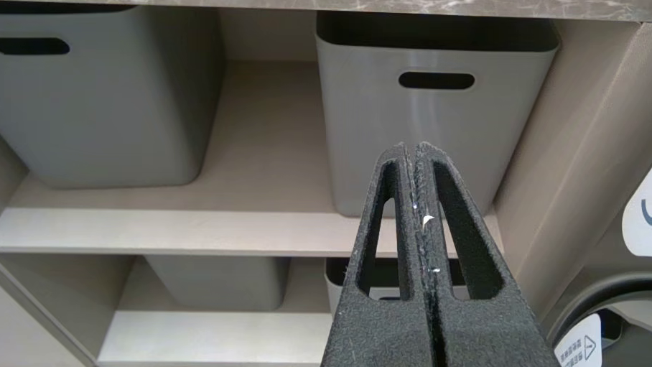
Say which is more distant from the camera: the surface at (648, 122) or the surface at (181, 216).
That's the surface at (181, 216).
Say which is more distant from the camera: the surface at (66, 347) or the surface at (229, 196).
That's the surface at (66, 347).
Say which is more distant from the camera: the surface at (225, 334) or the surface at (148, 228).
That's the surface at (225, 334).
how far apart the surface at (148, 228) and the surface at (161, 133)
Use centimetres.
Somewhere around 14.5 cm.
